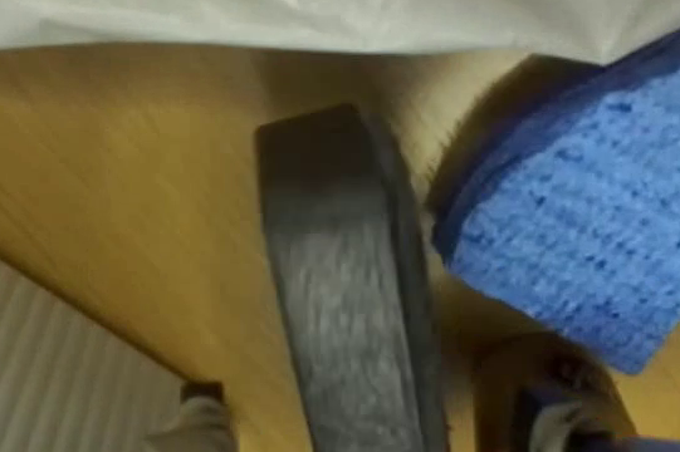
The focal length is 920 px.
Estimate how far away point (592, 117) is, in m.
0.188
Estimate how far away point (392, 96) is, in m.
0.223
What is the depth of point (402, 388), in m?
0.172
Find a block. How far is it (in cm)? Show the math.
Pixel: (351, 329)
Edge pixels: (296, 382), (439, 352)
Size in the image = √((439 - 296)² + (382 - 352)²) = 146 px
Actual size ≈ 2.8 cm
Depth = focal length · actual size / size in the image = 920 · 2.8 / 146 = 17.6 cm
